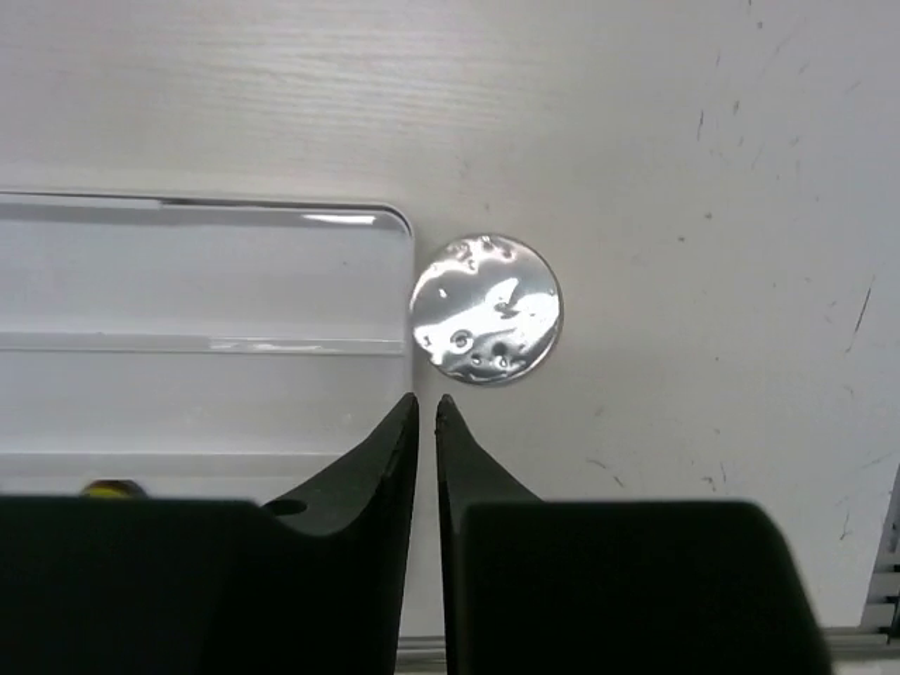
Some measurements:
Relative to my gripper, is the silver lid at (x=488, y=311) on the left or the right? right
